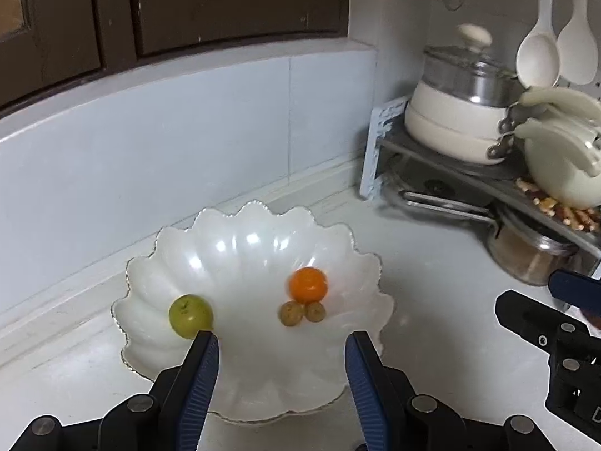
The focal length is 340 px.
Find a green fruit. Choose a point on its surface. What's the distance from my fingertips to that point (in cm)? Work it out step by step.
Where the fingertips would meet: pixel (280, 340), depth ≈ 13.1 cm
Green fruit: pixel (191, 315), depth ≈ 33.6 cm
Ahead = object depth − fingertip depth = 33.6 − 13.1 = 20.5 cm
Right of the fingertips ≈ -9.1 cm
Down from the fingertips ≈ 3.0 cm
Straight-line distance = √(ahead² + right² + down²) = √(20.5² + (-9.1)² + 3.0²) = 22.6 cm
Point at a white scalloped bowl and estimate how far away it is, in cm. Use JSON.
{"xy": [240, 259], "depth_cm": 43.9}
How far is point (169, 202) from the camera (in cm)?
40.0
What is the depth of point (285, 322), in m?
0.368
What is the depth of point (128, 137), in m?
0.319
